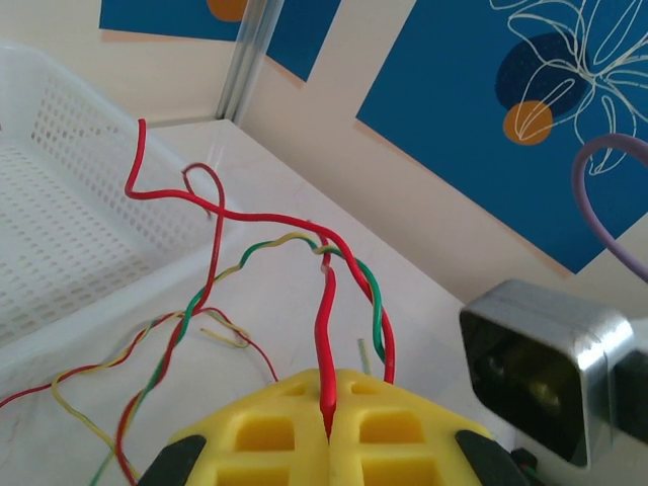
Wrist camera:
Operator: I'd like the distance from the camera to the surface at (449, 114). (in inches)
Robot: The camera is 23.3 in from the surface at (449, 114).
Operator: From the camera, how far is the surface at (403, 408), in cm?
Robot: Depth: 7.1 cm.
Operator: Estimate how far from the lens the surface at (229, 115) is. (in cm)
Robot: Roughly 76.9 cm.
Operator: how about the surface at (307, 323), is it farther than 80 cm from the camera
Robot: no
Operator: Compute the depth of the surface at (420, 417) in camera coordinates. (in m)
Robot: 0.069 m or so.
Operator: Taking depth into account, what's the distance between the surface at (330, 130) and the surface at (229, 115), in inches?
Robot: approx 8.4 in
